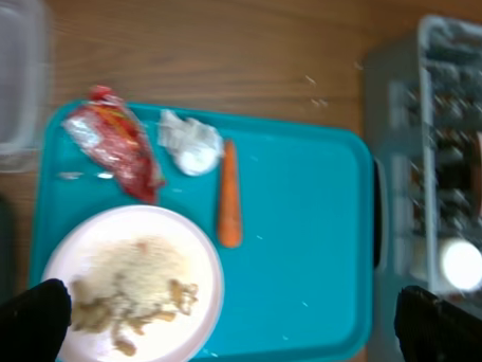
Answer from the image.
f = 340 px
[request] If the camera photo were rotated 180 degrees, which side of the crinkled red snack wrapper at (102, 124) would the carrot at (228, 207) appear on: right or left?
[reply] Left.
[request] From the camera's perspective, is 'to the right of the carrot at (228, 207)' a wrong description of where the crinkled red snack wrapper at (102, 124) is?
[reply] Yes.
